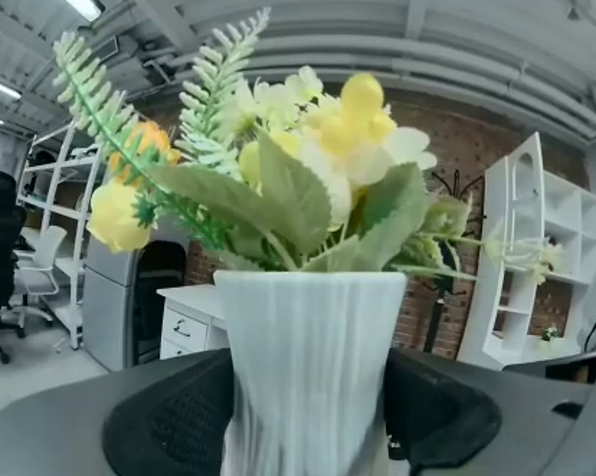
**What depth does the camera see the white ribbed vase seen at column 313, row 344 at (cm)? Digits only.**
5.8

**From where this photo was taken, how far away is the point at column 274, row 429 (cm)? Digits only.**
5.9

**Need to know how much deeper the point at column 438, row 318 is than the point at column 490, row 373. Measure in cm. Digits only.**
99.2

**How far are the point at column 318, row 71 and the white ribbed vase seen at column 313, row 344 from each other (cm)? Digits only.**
199.5

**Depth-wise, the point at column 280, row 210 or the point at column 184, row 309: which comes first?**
point at column 280, row 210

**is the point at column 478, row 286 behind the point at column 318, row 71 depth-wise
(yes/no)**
No.

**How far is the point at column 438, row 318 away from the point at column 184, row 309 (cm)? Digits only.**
137.0

